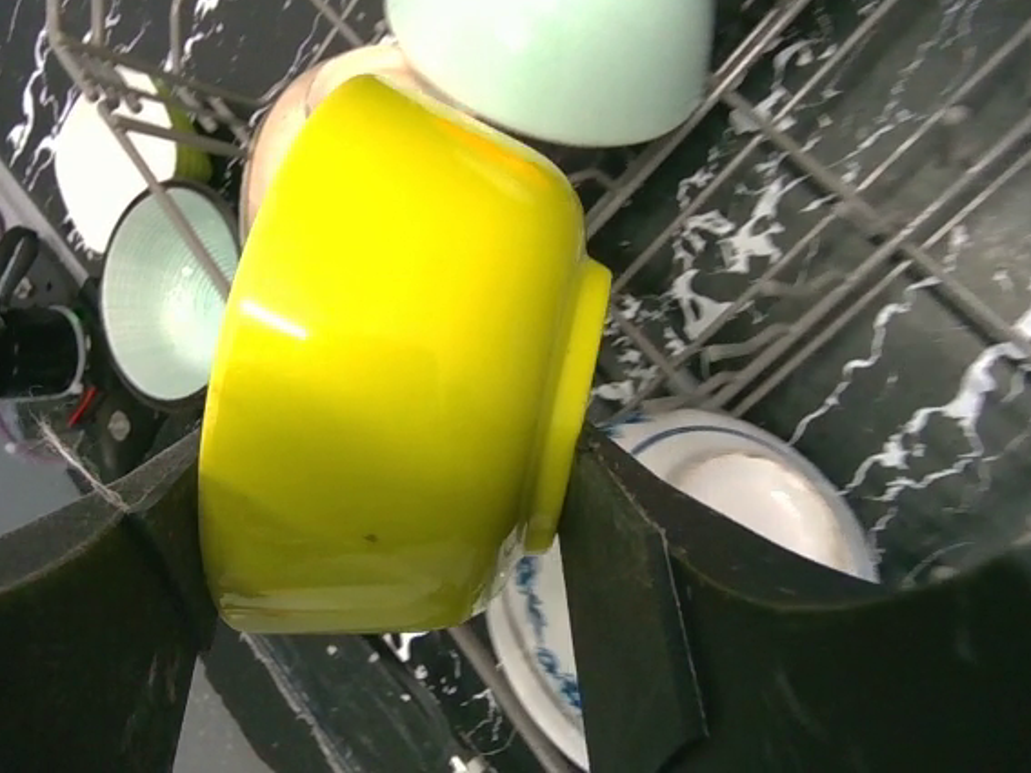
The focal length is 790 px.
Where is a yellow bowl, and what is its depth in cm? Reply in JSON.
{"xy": [417, 301], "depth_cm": 11.5}
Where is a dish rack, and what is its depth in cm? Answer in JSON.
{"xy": [711, 362], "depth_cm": 33.3}
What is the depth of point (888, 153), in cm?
29.7
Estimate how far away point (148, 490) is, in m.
0.105
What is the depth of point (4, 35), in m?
0.615
